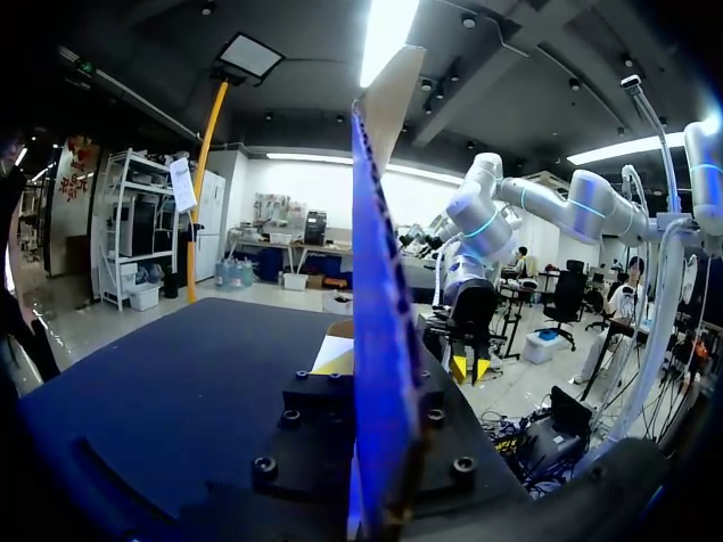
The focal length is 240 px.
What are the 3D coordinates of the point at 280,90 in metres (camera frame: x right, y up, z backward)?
(-1.373, 3.015, -3.032)

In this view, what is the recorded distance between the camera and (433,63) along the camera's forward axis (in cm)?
207.8

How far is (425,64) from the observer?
84.31 inches

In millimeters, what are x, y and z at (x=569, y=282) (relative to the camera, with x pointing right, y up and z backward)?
(2757, -187, -2298)

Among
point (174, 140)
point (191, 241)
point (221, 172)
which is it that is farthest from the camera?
point (221, 172)

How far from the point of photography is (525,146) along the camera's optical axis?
3483mm

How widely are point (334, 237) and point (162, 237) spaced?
3121 millimetres

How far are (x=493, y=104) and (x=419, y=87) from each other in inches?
46.46

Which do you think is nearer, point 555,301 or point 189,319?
point 189,319

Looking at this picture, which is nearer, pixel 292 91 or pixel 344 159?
pixel 292 91

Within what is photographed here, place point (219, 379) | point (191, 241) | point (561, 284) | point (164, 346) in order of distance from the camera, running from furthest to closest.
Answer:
point (561, 284)
point (191, 241)
point (164, 346)
point (219, 379)

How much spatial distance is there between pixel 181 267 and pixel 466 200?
3971 mm

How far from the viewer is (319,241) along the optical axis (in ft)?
14.36

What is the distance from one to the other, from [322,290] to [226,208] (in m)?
2.48

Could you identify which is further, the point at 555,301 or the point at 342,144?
the point at 342,144

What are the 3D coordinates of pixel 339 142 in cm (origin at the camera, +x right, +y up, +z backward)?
(-42.7, 248.7, -419.7)

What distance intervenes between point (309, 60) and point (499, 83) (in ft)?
8.53

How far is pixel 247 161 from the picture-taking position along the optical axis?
4398 mm

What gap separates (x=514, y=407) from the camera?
1.24 metres

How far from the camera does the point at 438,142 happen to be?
4291 mm

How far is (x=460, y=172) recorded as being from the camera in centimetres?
439.9

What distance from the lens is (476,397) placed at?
1410 mm

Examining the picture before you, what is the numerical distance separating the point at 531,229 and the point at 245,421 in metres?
6.01
